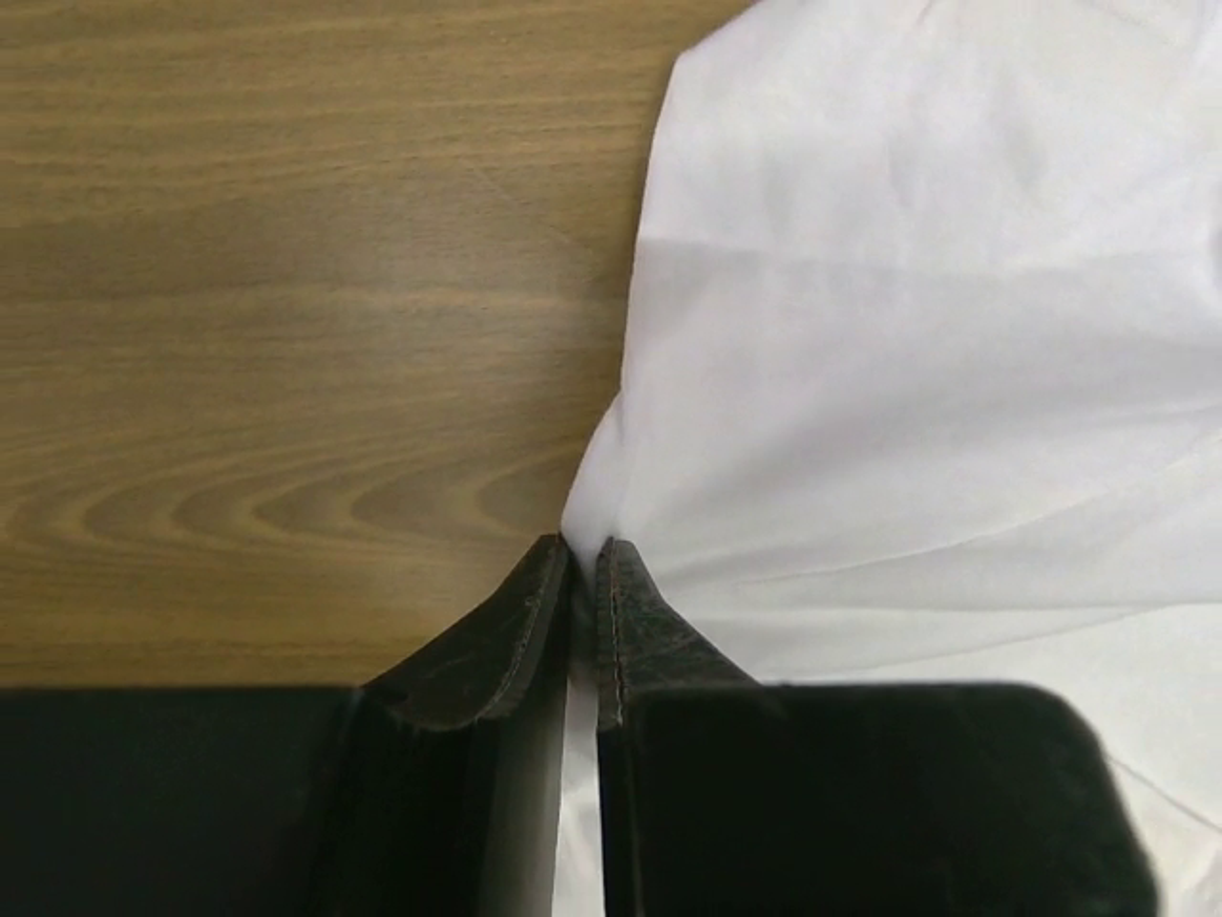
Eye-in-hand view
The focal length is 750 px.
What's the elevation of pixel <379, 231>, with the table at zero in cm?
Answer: It's 0.0 centimetres up.
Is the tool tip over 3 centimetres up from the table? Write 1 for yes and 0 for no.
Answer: 1
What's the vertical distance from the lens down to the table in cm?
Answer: The camera is at 19.7 centimetres.
